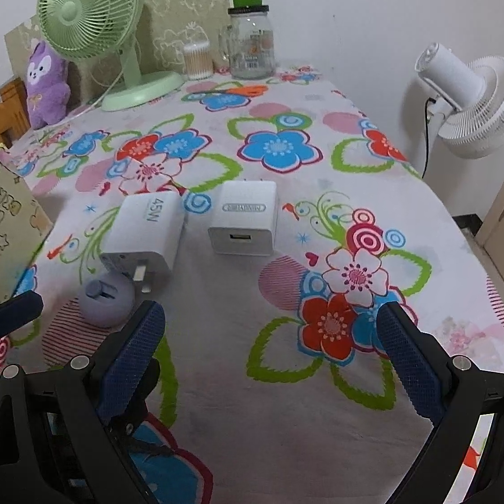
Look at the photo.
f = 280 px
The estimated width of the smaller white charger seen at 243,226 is 0.04 m.
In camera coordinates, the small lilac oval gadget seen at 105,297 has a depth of 0.14 m.
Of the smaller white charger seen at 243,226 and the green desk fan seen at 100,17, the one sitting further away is the green desk fan.
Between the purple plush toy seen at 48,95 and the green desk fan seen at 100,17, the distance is 0.27 m.
